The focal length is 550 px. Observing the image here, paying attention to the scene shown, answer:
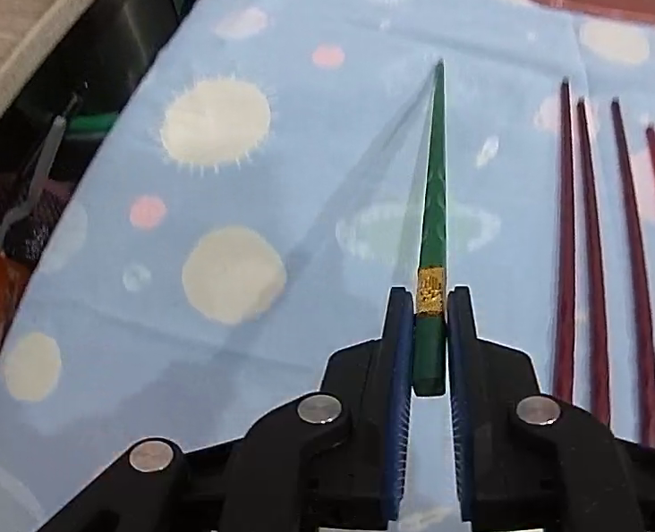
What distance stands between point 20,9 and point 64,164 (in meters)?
0.279

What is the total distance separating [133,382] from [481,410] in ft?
0.593

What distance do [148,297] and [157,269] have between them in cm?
1.4

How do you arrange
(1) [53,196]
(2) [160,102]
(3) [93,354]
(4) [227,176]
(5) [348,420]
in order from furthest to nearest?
(1) [53,196]
(2) [160,102]
(4) [227,176]
(3) [93,354]
(5) [348,420]

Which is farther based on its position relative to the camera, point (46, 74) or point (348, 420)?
point (46, 74)

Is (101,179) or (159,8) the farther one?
(159,8)

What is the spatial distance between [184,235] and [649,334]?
215mm

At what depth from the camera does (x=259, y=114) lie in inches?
11.32

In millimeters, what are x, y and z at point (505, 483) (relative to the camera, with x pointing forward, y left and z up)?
(69, -23, -31)

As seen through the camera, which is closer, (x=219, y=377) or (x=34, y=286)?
(x=219, y=377)

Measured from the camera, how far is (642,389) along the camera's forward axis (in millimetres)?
202

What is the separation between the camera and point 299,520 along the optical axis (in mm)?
61

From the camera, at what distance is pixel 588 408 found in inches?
7.95

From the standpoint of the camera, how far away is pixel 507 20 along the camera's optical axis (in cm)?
31.3

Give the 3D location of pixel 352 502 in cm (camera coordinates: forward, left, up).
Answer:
(6.9, -0.2, -3.2)

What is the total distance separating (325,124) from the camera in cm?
28.1

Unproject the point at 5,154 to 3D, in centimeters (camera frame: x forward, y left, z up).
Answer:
(54.8, 37.6, 10.6)

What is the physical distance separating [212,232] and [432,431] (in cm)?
13.2

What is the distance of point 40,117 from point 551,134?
1.677 ft

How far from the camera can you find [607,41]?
0.298 metres

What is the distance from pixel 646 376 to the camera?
20.3cm

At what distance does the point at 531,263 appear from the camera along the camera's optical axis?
23.5 centimetres

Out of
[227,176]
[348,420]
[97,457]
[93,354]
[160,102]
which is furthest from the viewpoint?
[160,102]
